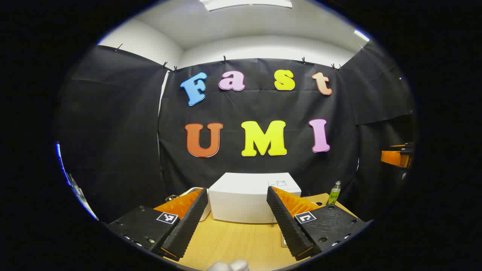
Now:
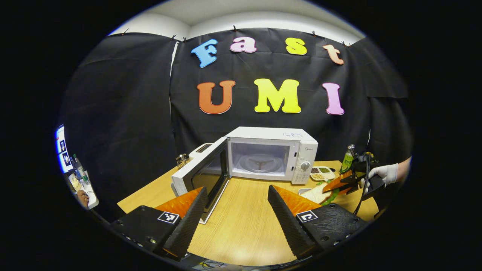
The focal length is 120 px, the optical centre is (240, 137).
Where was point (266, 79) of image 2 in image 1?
[253, 122]
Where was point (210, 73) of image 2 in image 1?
[198, 113]
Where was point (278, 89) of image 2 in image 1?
[264, 132]
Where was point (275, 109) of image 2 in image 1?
[262, 152]
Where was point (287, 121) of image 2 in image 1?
[274, 163]
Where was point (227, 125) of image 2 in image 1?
[215, 169]
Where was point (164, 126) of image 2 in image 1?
[152, 163]
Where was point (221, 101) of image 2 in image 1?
[208, 144]
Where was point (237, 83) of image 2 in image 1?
[224, 126]
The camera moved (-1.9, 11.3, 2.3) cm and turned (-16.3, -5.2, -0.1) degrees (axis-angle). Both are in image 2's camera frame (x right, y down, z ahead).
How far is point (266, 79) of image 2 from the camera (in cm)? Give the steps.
Match in image 1: (253, 122)
Lens distortion: too large to triangulate
Depth ≈ 81.7 cm
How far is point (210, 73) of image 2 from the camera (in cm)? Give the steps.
Match in image 1: (198, 113)
Lens distortion: too large to triangulate
Depth ≈ 83.9 cm
